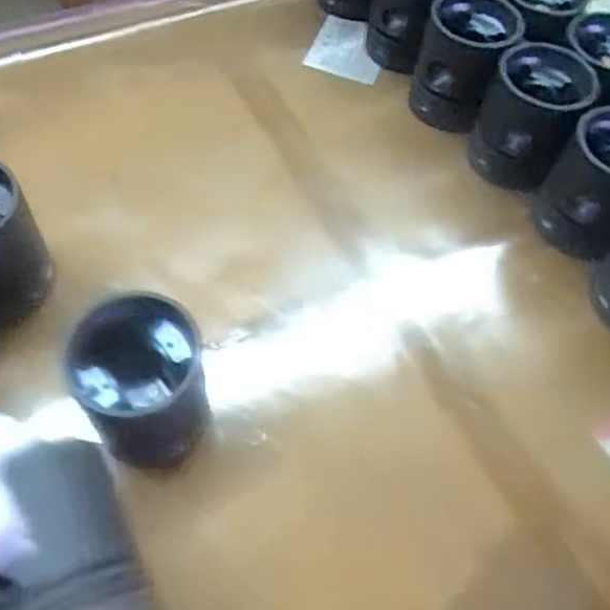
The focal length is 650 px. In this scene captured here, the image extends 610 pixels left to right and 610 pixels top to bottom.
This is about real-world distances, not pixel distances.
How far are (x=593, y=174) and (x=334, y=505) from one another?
37.3cm

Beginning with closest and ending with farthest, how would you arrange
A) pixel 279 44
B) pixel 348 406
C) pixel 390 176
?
pixel 348 406
pixel 390 176
pixel 279 44

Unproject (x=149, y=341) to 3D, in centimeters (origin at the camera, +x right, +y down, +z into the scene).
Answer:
(-10.9, 2.5, 45.4)

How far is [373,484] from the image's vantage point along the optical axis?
0.571 m

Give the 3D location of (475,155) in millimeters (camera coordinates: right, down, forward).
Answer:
(177, -156, 673)

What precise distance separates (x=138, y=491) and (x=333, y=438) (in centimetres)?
18.5

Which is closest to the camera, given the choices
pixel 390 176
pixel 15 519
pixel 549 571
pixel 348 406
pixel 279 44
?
pixel 15 519

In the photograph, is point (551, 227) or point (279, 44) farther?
point (279, 44)

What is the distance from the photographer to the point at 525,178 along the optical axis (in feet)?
2.133

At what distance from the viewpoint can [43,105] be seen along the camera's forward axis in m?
0.683

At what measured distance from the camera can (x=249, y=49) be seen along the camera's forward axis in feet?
2.484

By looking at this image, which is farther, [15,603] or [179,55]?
[179,55]

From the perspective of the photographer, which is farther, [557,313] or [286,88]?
[286,88]

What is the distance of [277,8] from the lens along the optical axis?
2.628 feet

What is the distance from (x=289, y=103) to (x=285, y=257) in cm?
22.0

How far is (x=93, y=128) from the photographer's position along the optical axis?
0.692 metres

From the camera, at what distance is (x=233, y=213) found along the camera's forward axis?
26.00 inches

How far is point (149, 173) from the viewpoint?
68.4 centimetres

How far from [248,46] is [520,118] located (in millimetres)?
333

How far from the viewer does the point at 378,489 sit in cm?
57.0

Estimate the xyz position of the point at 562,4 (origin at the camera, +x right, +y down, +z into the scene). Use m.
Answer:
(0.282, -0.329, 0.705)

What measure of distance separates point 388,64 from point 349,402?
0.412m

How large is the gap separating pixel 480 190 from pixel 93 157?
0.409 m
